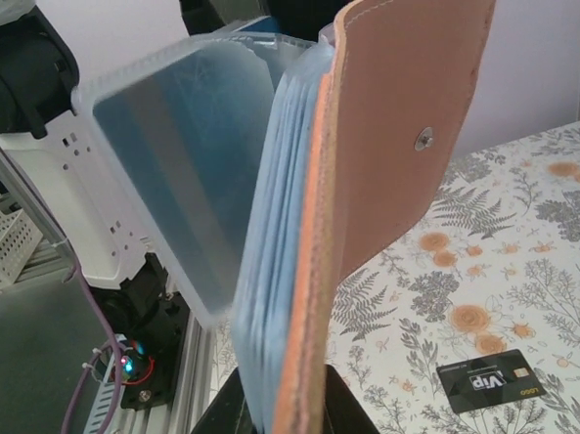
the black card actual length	0.09 metres
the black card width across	0.05 metres
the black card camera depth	0.41 metres
